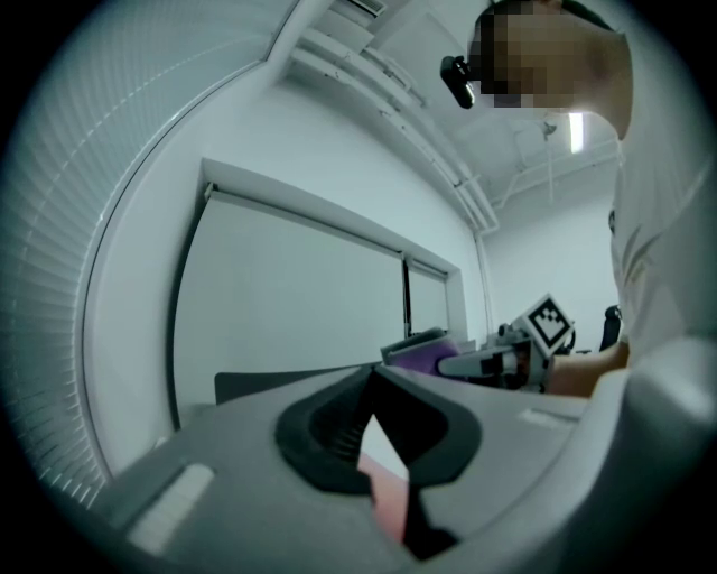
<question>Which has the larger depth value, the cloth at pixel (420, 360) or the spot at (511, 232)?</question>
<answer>The spot at (511, 232).</answer>
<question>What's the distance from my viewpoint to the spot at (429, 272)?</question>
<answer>173 centimetres.</answer>
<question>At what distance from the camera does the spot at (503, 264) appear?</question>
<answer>248 centimetres.</answer>
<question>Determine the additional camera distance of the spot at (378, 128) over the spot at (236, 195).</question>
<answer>71 centimetres.</answer>
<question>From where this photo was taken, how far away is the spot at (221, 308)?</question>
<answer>58 centimetres.</answer>
